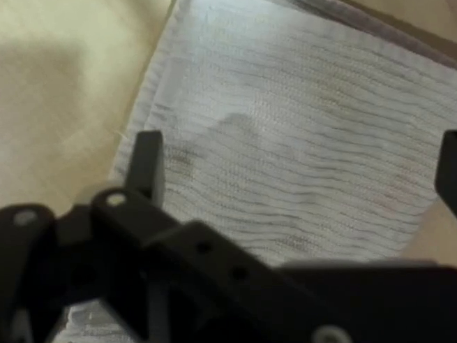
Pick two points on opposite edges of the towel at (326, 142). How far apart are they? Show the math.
Actual span: about 18.3 cm
Endpoints: (153, 56), (435, 197)
Apparent span = sqrt((435 - 153)^2 + (197 - 56)^2) = 315 px
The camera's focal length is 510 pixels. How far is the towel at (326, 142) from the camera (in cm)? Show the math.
Distance from the camera = focal length * actual span / apparent span = 510 * 18.3 / 315 = 29.6 cm
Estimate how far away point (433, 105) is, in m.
0.286
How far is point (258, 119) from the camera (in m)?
0.275
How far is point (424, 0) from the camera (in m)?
0.283
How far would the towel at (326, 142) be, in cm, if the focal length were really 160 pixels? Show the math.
Distance from the camera = focal length * actual span / apparent span = 160 * 18.3 / 315 = 9.3 cm
